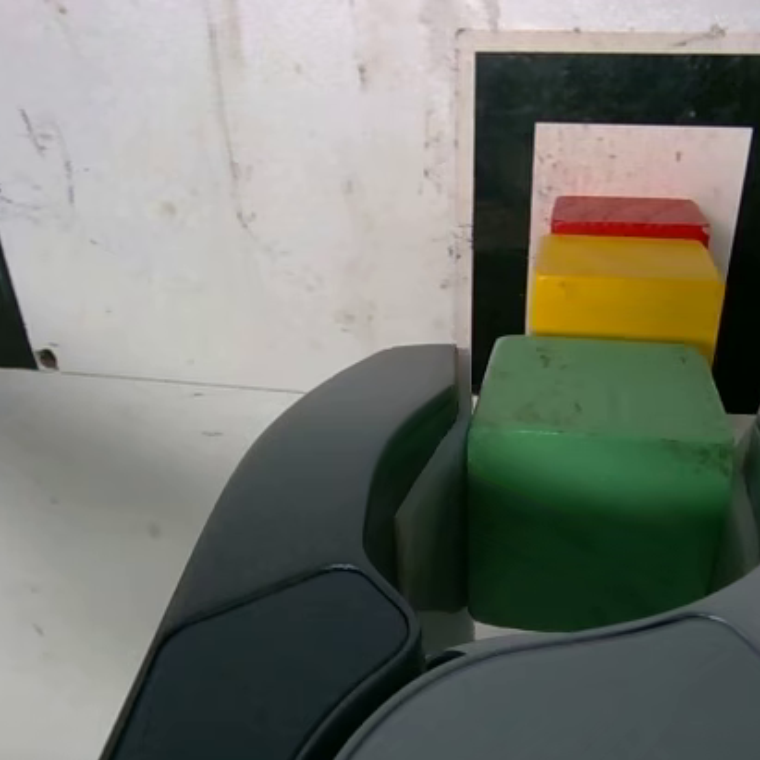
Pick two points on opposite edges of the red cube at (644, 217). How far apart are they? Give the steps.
Real size ≈ 4.0 cm
Endpoints: (554, 211), (707, 222)
Size in the image = √((707 − 554)² + (222 − 211)²) = 153 px
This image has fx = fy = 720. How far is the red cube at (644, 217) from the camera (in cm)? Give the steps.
Depth = focal length × real size ÷ size in the image = 720 × 4.0 ÷ 153 = 18.8 cm
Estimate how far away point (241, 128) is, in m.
0.224
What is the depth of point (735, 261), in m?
0.219
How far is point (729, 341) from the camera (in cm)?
23.0
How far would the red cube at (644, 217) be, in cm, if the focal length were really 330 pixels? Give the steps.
Depth = focal length × real size ÷ size in the image = 330 × 4.0 ÷ 153 = 8.6 cm
